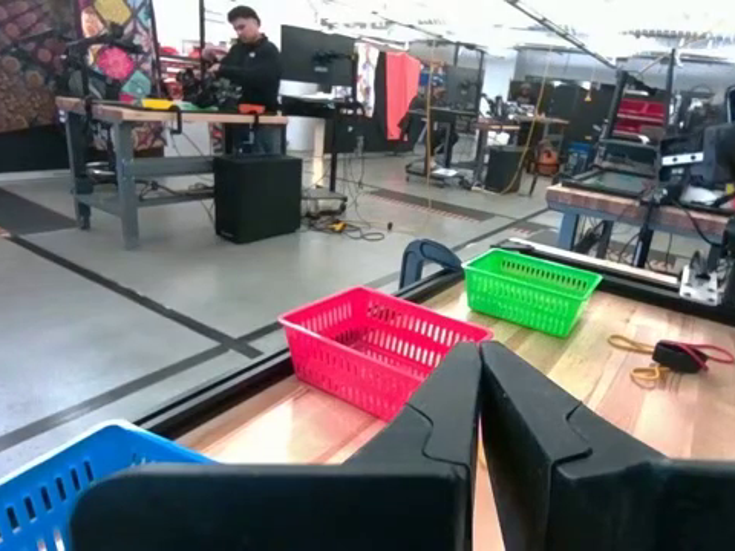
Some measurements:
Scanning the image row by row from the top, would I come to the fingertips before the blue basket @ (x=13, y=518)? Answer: Yes.
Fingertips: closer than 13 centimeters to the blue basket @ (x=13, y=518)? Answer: No.
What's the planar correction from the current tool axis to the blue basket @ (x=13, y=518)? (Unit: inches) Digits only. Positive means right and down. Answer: [-8.0, 4.9]
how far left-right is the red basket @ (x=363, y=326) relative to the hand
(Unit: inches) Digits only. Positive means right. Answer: -3.3
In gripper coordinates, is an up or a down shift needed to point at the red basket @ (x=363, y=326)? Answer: down
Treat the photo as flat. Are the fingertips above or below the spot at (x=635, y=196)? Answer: Below.
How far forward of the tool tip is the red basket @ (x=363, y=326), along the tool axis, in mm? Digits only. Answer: 345
